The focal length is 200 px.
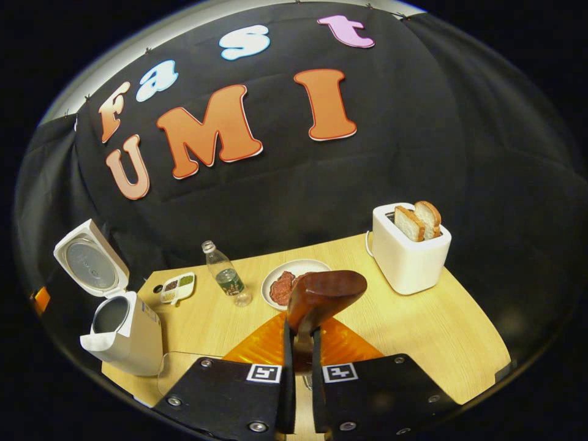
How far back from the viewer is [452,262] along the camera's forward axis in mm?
671

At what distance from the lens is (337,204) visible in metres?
0.67

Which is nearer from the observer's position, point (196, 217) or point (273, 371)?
point (273, 371)

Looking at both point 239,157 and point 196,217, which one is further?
point 196,217

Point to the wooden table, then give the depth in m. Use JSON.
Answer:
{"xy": [427, 324], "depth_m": 0.273}

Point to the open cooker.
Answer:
[124, 331]

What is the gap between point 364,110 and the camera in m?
0.52

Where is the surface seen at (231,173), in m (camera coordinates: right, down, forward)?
(-0.211, -0.181, 0.620)

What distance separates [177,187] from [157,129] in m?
0.28

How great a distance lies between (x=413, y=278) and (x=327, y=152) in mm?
478

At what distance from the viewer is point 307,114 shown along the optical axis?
1.745 ft

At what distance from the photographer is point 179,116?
506 mm

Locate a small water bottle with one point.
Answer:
(225, 278)

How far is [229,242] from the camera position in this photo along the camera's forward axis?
2.463 feet

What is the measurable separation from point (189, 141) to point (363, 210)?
67.7 centimetres

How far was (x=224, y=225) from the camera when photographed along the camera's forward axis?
715mm

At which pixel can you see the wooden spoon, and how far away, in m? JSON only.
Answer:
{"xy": [325, 293], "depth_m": 0.071}

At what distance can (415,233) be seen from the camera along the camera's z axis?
0.33 m

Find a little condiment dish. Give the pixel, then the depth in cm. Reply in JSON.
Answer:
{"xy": [177, 286], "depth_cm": 60.0}

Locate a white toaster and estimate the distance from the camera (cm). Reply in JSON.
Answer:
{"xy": [408, 252], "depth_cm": 31.2}

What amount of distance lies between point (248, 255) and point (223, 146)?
0.48 metres

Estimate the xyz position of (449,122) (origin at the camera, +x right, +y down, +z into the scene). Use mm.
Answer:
(588, -430, 475)

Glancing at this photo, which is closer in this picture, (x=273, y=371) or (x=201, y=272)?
(x=273, y=371)
